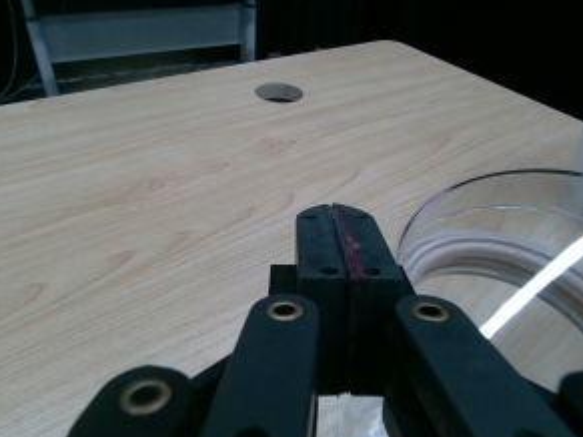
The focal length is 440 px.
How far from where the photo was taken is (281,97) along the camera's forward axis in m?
0.437

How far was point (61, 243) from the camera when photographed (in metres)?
0.258

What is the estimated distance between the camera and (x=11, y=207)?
0.278 metres

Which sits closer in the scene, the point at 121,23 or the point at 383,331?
the point at 383,331

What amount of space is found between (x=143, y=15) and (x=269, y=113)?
4.179 feet

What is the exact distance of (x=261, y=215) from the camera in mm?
293

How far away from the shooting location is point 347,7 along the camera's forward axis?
164.5cm

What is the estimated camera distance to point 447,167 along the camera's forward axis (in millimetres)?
360

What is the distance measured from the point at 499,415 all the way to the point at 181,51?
67.07 inches

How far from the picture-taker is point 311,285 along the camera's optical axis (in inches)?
3.05

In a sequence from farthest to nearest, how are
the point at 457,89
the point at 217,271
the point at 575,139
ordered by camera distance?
the point at 457,89
the point at 575,139
the point at 217,271

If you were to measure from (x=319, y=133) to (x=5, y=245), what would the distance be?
253 millimetres

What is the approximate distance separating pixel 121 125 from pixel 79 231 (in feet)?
0.444

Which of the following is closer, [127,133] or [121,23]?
[127,133]

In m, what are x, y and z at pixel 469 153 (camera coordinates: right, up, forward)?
(0.157, 0.057, 0.383)

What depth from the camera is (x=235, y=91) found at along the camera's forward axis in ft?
1.438

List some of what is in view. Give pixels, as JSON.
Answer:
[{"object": "jar lid", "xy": [555, 257]}]

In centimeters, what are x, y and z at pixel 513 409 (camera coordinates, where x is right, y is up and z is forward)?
(2.5, -2.1, 4.8)
